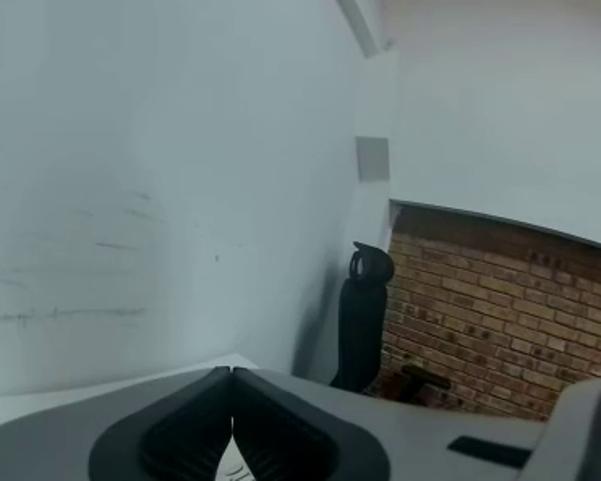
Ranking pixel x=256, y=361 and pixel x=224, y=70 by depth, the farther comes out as pixel x=256, y=361.
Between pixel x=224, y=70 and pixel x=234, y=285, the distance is 48 centimeters.
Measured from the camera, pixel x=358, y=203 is 119 centimeters away.
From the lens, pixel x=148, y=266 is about 36 centimeters away.
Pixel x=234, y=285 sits 56 centimeters from the camera.
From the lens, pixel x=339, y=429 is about 6 centimeters away.
